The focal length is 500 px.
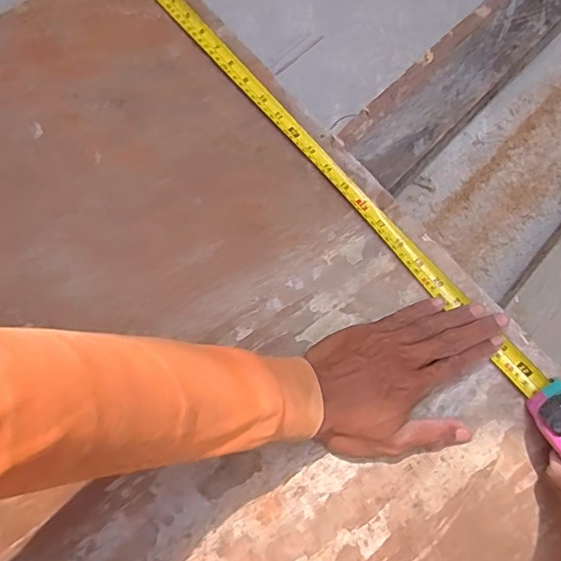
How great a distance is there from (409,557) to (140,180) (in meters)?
0.390

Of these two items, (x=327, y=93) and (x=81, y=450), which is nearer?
(x=81, y=450)

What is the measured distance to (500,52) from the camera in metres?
0.523

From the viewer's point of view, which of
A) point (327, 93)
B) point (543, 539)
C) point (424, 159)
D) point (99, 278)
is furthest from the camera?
point (327, 93)

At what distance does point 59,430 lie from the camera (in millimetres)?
216

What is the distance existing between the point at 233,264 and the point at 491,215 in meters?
0.285

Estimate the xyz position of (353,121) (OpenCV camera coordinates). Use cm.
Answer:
(8.2, -17.8, 55.3)

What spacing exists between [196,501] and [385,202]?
0.300 meters

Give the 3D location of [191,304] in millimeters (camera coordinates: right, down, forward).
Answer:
(-76, 21, 438)

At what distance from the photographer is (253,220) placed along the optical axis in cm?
46.1

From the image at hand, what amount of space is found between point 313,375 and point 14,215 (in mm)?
315

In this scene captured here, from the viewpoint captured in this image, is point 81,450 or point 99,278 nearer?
point 81,450

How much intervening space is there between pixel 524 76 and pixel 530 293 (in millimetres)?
289

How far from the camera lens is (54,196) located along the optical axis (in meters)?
0.474

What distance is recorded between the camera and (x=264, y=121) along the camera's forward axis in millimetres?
489

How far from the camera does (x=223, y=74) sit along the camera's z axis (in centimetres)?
50.5

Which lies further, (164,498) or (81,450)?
(164,498)

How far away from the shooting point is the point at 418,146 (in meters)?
0.493

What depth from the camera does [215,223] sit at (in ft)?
1.511

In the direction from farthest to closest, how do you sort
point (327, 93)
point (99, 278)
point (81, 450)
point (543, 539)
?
point (327, 93) → point (99, 278) → point (543, 539) → point (81, 450)

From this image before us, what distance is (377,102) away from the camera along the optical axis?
56.0cm

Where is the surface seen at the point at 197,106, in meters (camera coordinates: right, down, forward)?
(-0.081, -0.171, 0.492)

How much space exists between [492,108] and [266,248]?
1.068ft
